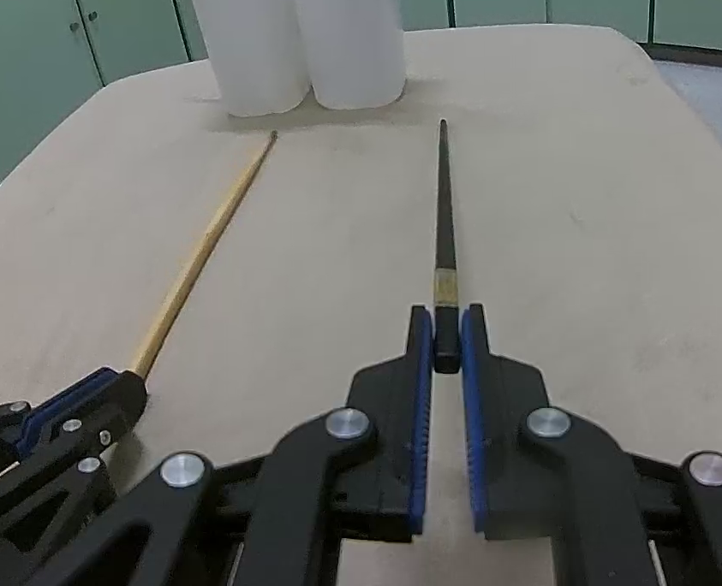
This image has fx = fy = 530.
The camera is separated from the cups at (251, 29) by 32.7 centimeters.
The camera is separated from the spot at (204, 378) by 20.4 centimeters.
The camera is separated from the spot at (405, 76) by 35.6 centimeters.
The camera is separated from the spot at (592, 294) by 19.5 centimeters.
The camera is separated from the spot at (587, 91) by 31.7 centimeters.
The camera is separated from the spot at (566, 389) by 16.8 centimeters.
